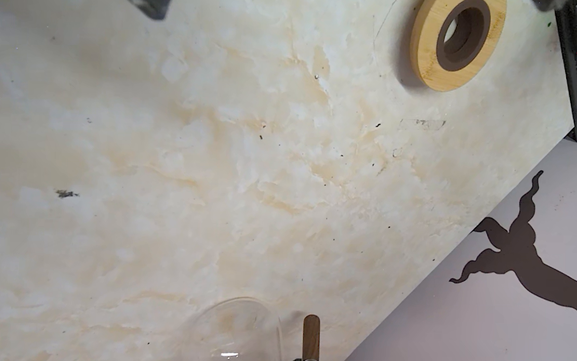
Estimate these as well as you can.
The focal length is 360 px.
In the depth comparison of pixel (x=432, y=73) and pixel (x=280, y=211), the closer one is pixel (x=432, y=73).
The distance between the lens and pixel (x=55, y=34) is 0.244 meters.
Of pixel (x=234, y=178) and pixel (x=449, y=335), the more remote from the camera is pixel (x=449, y=335).
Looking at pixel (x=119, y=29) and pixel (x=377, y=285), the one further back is pixel (x=377, y=285).
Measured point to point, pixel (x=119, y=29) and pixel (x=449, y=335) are 0.643 meters apart.
